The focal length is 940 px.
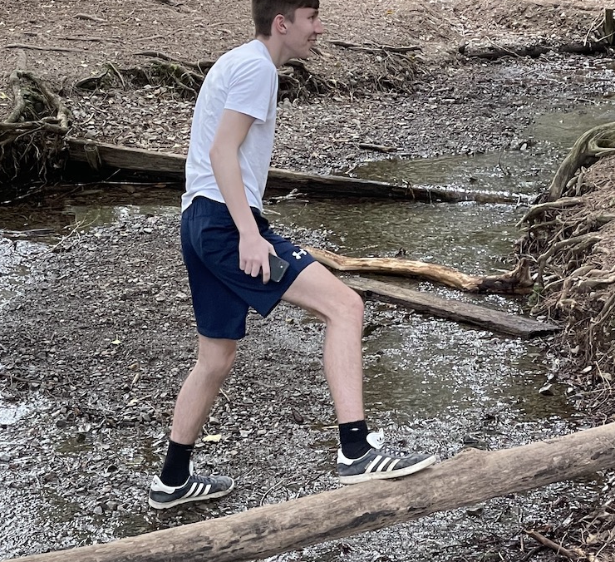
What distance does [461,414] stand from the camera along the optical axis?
5521 mm

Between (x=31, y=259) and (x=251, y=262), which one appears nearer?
(x=251, y=262)

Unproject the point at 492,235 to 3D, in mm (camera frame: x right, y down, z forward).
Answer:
(1656, -406, 8413)

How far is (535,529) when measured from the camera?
4.42 m

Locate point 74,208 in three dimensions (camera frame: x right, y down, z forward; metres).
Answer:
(-2.34, -0.73, 9.53)

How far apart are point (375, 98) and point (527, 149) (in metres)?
2.84

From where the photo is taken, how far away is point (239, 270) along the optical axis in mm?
3820

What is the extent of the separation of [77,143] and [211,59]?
3.28 m

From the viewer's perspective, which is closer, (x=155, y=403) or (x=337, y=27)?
(x=155, y=403)

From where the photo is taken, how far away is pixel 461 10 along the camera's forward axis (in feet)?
55.4

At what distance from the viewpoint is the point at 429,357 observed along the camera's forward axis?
624 cm

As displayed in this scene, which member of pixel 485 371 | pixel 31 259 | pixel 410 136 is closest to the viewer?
pixel 485 371

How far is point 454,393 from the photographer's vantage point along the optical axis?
5.77 m

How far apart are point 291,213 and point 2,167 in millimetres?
3140

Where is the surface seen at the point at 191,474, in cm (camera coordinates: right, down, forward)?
(-57, 95, 461)

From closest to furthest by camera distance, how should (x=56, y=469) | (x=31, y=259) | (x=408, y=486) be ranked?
(x=408, y=486), (x=56, y=469), (x=31, y=259)

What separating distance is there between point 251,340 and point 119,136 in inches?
198

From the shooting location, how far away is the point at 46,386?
5.93 meters

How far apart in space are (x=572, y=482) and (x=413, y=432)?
0.94 m

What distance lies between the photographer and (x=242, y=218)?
3685 millimetres

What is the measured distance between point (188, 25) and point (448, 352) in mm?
9468

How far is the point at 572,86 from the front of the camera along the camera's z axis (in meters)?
13.7

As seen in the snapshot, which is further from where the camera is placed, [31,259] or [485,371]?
[31,259]
